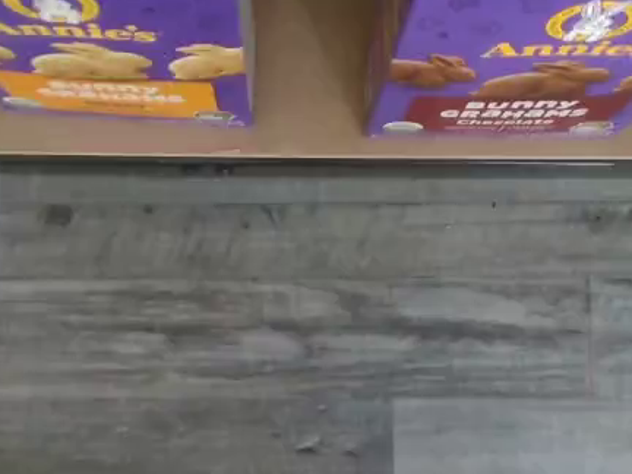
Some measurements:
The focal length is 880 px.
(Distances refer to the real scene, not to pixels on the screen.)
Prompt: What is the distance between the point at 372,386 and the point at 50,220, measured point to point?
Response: 22.7 cm.

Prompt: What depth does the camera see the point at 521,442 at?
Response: 54.3 cm.

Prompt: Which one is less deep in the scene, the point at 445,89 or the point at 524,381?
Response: The point at 445,89.

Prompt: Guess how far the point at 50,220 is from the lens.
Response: 55.1 cm.

